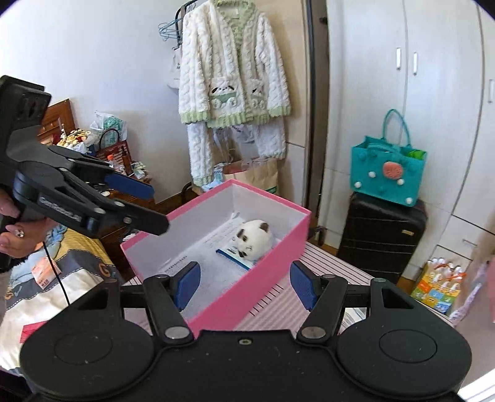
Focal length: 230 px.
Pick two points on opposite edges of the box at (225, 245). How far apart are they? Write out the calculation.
True span: about 22.1 cm
Edges: (185, 204), (269, 290)
Span in the image = sqrt((269 - 185)^2 + (290 - 204)^2) = 120 px
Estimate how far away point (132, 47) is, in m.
0.964
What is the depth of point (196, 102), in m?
0.839
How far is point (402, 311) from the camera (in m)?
0.064
